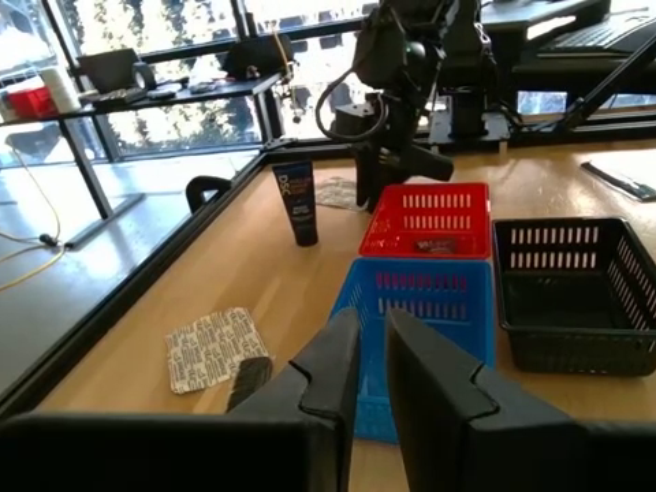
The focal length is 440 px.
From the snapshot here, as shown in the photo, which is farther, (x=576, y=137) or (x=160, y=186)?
(x=160, y=186)

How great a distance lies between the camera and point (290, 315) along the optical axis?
0.432 m

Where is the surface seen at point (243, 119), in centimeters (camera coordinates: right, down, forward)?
(-65.3, -98.1, 343.9)

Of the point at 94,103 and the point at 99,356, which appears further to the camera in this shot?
the point at 94,103

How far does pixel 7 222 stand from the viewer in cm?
323.3

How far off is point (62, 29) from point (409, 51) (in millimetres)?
3896

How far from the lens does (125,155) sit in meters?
3.719

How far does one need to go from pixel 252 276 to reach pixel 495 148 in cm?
45.7

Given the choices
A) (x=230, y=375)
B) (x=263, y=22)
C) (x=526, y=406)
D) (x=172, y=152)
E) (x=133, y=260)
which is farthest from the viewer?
(x=172, y=152)

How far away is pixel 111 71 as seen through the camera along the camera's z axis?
7.836 feet

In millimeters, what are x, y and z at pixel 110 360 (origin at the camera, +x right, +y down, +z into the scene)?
(-205, 107, 413)

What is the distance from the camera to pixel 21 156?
366.9 centimetres

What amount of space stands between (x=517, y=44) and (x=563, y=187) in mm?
513

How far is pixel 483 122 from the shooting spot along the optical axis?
0.730m

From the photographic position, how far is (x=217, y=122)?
348.2 centimetres

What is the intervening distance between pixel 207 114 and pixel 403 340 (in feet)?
11.988

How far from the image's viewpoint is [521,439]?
4.4 centimetres

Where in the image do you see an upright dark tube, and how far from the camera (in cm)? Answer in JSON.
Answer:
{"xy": [294, 205], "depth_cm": 52.3}
